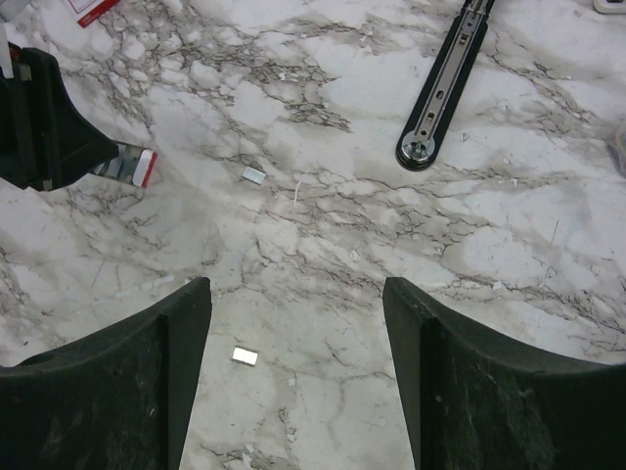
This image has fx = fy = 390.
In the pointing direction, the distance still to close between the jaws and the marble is 26.9 cm.
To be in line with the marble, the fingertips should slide 0.6 cm left.
